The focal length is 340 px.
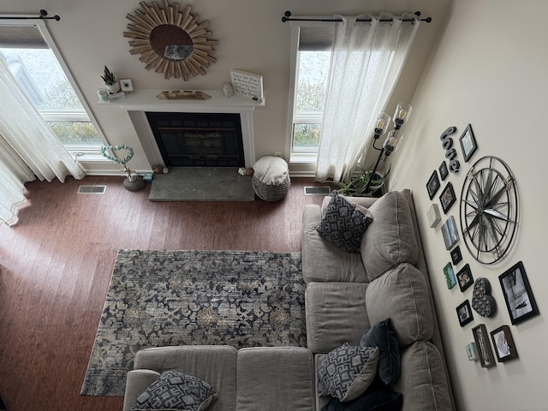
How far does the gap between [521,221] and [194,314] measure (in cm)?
259

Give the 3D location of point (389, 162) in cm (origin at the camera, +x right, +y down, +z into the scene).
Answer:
(125, -47, 373)

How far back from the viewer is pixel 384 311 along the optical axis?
2.46 m

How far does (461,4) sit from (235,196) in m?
2.64

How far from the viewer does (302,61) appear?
3.03m

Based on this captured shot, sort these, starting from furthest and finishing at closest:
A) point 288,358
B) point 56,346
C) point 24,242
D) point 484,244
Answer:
point 24,242
point 56,346
point 288,358
point 484,244

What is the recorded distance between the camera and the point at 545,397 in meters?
1.54

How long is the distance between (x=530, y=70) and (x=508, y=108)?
0.68 feet

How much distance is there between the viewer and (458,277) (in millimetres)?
2242

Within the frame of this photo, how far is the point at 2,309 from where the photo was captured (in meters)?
3.20

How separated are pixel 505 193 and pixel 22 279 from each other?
407cm

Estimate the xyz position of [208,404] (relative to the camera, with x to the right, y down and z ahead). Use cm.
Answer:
(-45, 136, 236)

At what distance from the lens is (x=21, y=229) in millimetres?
3652

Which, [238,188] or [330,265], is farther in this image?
[238,188]

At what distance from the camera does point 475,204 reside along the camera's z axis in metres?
2.06

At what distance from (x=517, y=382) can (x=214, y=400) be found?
1.84m

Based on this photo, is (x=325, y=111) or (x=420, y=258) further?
(x=325, y=111)

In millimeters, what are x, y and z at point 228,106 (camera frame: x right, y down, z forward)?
(-420, -906, 3156)

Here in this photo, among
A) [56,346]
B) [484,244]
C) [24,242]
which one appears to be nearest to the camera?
[484,244]

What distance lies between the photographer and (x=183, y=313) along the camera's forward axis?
10.3ft

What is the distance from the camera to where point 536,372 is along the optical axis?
1602mm

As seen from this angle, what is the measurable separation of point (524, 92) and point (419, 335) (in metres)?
1.55
